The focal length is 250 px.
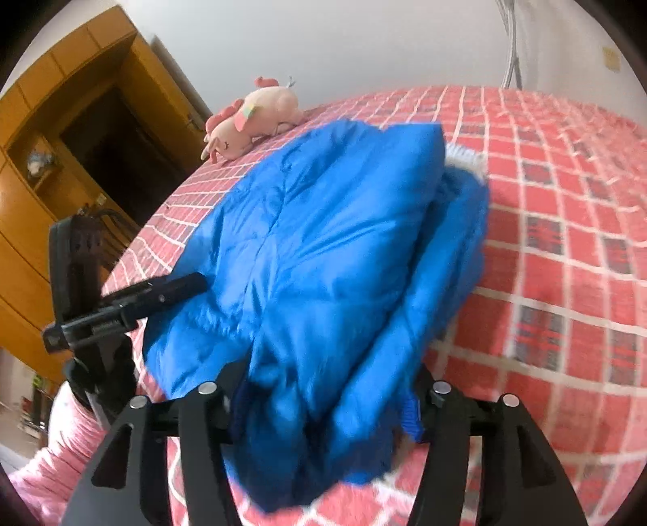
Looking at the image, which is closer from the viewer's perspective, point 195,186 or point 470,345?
point 470,345

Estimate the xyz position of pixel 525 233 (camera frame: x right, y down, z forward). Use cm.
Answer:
(18.7, -3.9, 17.2)

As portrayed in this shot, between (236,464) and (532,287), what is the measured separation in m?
0.225

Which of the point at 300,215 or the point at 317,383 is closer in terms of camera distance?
the point at 317,383

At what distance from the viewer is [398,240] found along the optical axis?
0.314ft

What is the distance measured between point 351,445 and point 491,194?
0.863ft

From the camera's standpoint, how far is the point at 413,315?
0.313 feet

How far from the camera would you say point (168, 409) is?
69 millimetres

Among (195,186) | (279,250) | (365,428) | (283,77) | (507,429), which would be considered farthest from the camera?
(283,77)

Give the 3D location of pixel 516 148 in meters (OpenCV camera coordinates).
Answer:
(0.267, -0.177, 0.232)

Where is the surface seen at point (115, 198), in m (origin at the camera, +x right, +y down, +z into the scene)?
(-2.138, -0.797, 1.800)

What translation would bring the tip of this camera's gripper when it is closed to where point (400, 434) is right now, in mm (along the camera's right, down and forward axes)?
(49, 66, 3)

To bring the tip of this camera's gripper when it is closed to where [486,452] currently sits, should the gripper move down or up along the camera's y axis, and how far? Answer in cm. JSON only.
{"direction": "down", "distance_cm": 2.3}

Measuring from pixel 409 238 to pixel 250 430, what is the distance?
0.339 ft

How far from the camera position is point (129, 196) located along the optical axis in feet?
6.342

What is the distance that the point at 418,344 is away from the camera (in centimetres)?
8.9

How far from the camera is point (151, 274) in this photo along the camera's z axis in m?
0.438

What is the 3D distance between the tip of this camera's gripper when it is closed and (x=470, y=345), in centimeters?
10.5

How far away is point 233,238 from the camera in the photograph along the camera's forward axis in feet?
0.582

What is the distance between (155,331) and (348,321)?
17.7 cm

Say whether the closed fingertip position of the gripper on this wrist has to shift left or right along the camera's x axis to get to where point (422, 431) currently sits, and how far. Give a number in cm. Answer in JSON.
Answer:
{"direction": "right", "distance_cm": 3.1}

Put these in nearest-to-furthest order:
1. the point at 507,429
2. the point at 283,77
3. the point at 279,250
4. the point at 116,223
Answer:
the point at 507,429 → the point at 279,250 → the point at 283,77 → the point at 116,223

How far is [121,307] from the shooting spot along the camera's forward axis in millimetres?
134

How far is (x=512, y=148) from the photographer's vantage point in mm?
235

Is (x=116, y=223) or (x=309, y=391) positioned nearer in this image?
(x=309, y=391)

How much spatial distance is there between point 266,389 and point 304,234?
7.4 cm

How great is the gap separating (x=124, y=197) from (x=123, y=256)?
1.989m
